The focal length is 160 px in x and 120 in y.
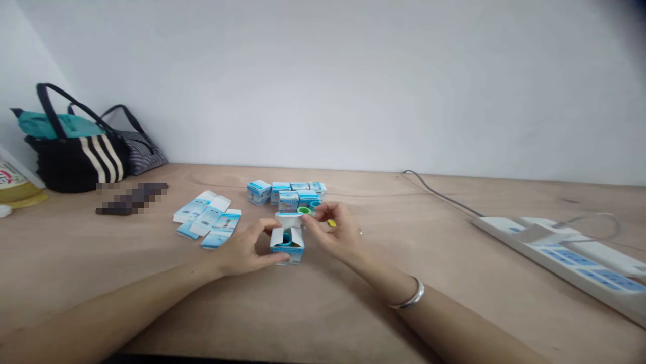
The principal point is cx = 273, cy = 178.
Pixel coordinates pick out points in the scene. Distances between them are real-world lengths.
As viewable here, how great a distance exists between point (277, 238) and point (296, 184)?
0.661 ft

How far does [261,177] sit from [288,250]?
38.3 centimetres

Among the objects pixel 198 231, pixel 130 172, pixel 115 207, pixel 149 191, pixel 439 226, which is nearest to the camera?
pixel 198 231

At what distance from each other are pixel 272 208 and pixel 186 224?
198 millimetres

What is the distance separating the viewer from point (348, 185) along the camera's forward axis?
0.557 m

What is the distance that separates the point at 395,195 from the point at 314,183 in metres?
0.286

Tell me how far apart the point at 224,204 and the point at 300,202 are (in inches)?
7.71

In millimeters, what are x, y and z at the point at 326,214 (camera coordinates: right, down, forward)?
(88, 80, 270)

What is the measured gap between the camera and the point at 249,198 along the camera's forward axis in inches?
16.88

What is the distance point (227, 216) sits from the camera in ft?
1.258

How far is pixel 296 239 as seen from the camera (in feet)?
0.809

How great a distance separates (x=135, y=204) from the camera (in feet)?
1.509

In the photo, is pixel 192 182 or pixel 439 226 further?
pixel 192 182

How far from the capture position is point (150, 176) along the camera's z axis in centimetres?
54.3

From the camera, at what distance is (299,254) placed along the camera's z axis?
252 millimetres

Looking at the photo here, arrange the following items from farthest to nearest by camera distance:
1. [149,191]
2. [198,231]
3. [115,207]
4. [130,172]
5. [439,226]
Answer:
[130,172] > [149,191] > [115,207] > [439,226] > [198,231]

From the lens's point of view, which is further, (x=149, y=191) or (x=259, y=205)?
(x=149, y=191)

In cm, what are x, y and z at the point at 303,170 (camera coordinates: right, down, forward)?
(13.1, -4.9, 71.3)

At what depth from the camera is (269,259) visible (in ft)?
0.779

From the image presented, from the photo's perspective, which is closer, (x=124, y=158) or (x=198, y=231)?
(x=198, y=231)

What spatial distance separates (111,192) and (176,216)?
23.1 centimetres

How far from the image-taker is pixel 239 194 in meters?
0.492

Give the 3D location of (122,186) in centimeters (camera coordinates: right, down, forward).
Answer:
(-41.4, 3.0, 44.1)
